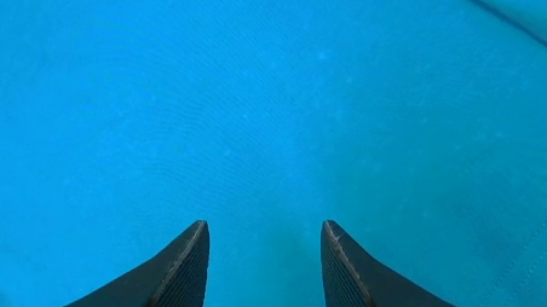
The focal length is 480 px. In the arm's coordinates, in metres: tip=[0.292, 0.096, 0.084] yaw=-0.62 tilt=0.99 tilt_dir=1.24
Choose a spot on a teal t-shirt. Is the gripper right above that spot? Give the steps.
Teal t-shirt: at (408, 59)
Where the gripper would land: (327, 222)
Offset right in the image ≈ 0.036 m
Offset up in the image ≈ 0.070 m
Image right, in the arm's axes = (cos(yaw), sin(yaw)) = (cos(-0.62), sin(-0.62)) = (0.814, -0.581)
Image up, in the arm's axes = (-sin(yaw), cos(yaw)) = (0.581, 0.814)
Move = offset right × image right + offset up × image up = 0.036 × (0.814, -0.581) + 0.070 × (0.581, 0.814) = (0.070, 0.036) m
New position = tip + move = (0.292, 0.096) + (0.070, 0.036) = (0.362, 0.132) m
Length of the move = √(0.070² + 0.036²) = 0.079 m
Lined up (within 0.02 m)? 0.079 ≥ 0.02, so no
